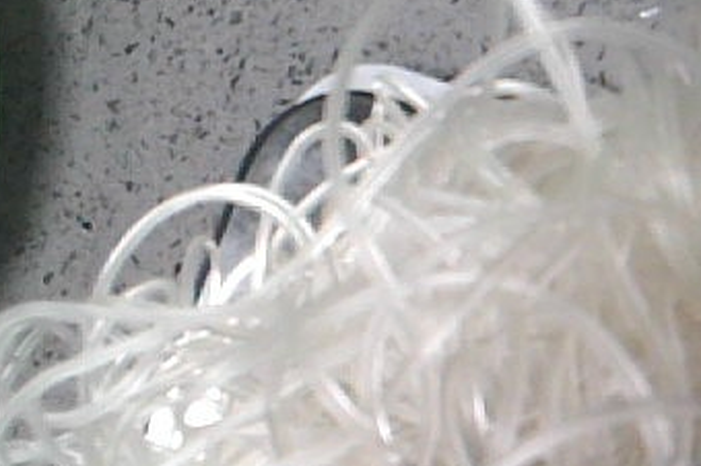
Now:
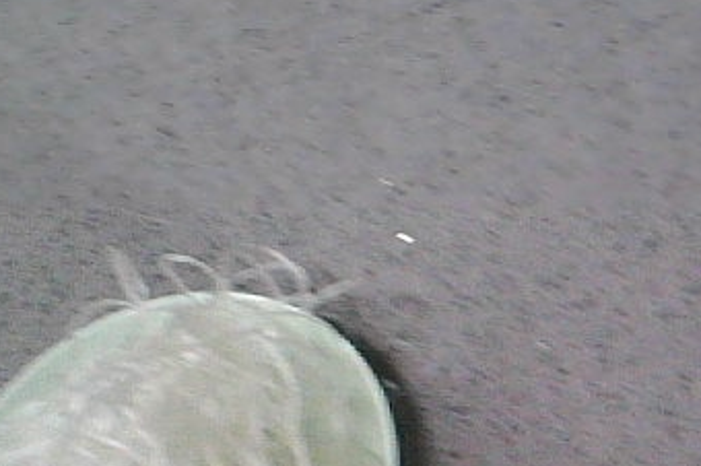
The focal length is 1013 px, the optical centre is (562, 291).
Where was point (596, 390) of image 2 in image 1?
out of view
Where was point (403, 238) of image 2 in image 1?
out of view
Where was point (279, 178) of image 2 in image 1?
out of view
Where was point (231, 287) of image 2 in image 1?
out of view
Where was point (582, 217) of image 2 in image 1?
out of view
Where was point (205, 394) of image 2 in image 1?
out of view
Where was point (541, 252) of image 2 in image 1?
out of view
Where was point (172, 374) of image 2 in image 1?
out of view
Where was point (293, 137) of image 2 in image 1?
out of view
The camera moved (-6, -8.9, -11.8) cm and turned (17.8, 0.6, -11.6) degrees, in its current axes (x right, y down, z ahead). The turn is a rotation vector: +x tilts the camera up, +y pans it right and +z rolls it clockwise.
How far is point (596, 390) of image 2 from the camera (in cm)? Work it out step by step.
Same point in image 1: out of view, so can't triangulate
Depth ≈ 37.1 cm
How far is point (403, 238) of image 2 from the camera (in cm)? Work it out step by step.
Same point in image 1: out of view, so can't triangulate
Depth ≈ 41.3 cm
